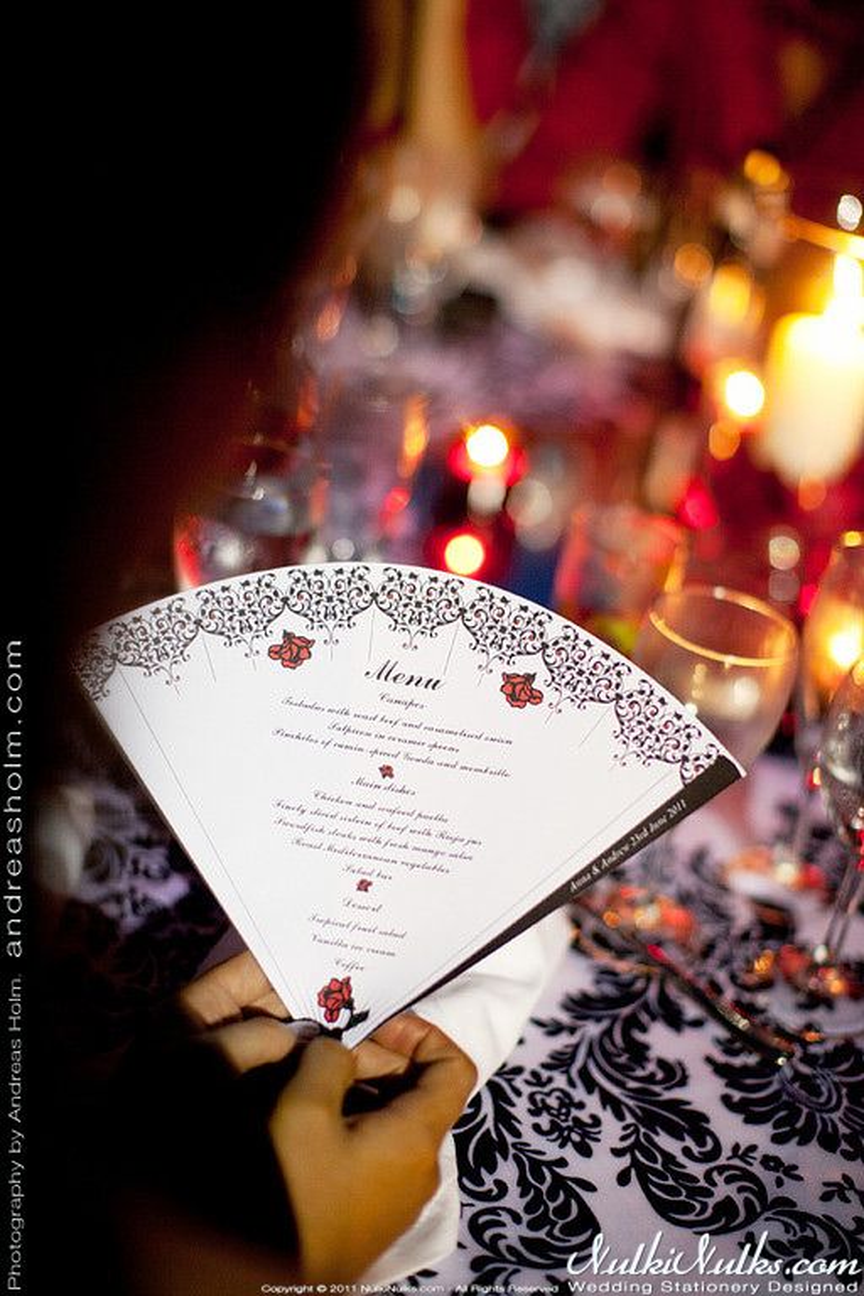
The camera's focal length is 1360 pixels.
(1) How far back from the lens is the fan-shaped menu card at pixel <390, 766>? Roughly is fine.
Solution: 0.55 m
(2) Depth reading at the glass goblet rim at pixel <736, 601>? Roughly is fine.
Solution: 0.69 m
(3) How much farther into the scene does the spot at <608, 1016> lie than the spot at <183, 1102>? Roughly is fine.
Solution: 0.14 m
